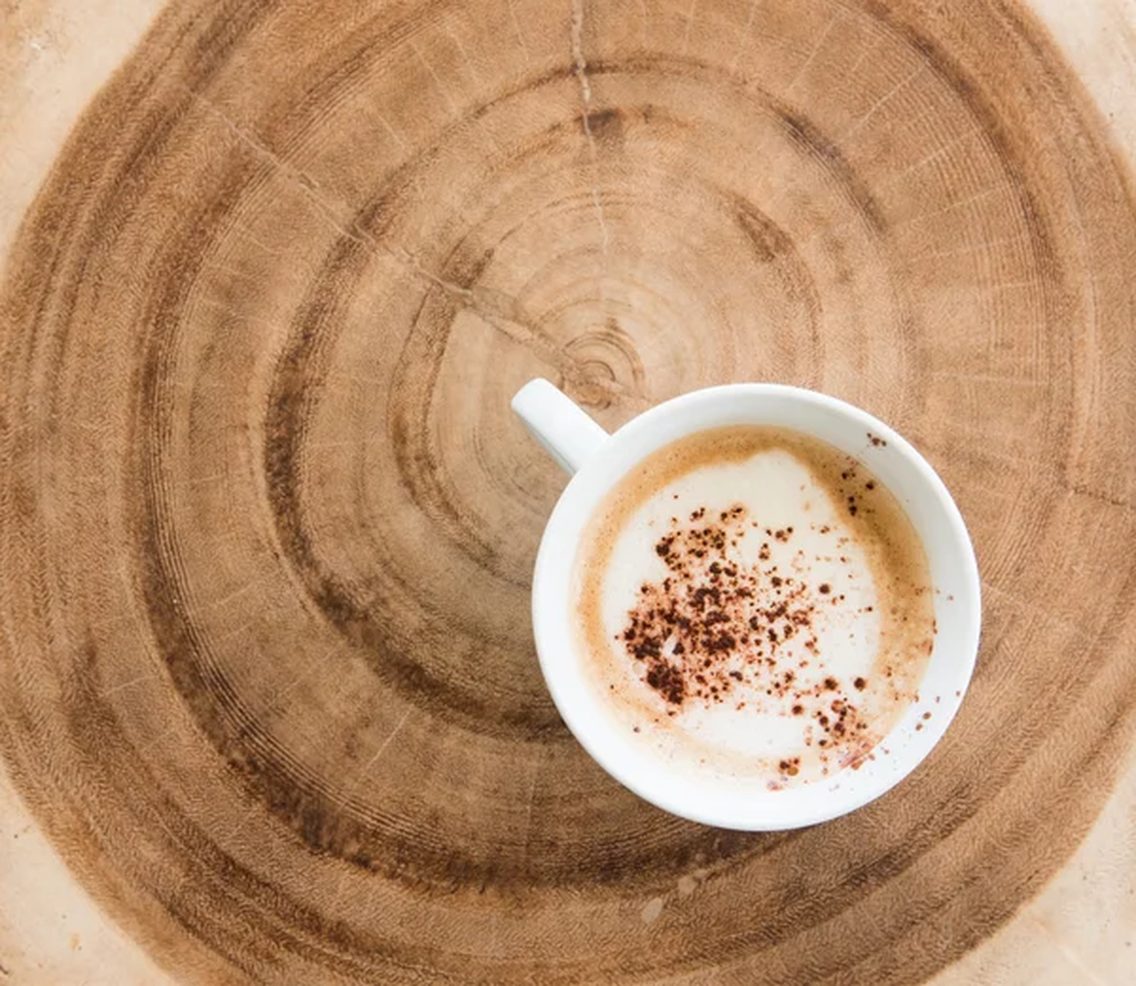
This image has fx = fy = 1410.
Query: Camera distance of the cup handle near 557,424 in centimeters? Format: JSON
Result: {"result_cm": 29.4}
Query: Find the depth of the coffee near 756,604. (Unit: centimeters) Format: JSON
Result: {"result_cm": 31.0}
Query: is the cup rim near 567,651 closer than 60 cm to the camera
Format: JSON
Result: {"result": true}
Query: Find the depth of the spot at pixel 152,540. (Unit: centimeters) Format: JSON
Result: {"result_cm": 32.6}
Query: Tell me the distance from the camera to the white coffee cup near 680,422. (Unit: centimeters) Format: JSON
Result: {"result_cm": 29.8}
